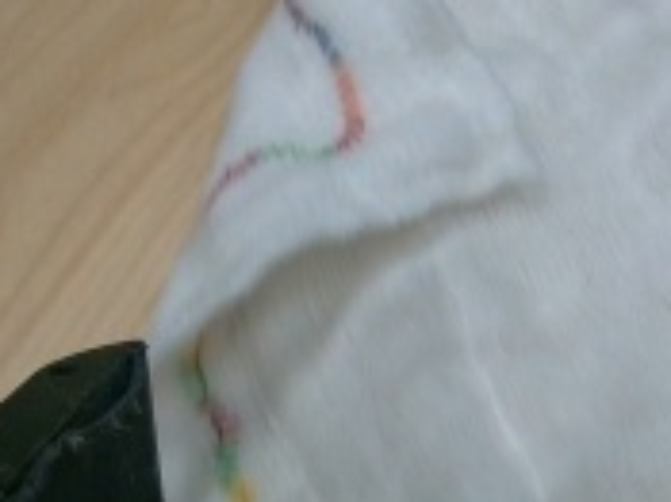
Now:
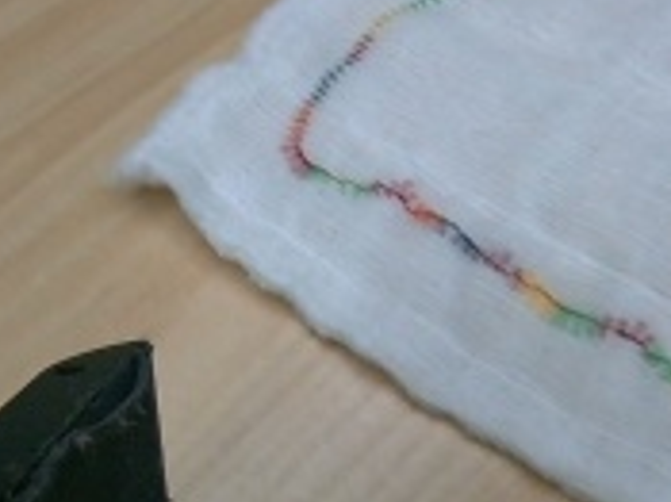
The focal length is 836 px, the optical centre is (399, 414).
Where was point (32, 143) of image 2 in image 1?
out of view
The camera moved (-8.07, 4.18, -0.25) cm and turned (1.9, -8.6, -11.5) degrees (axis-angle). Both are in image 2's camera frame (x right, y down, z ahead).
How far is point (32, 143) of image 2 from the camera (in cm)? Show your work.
In image 1: out of view, so can't triangulate
Depth by eye ≈ 19.2 cm
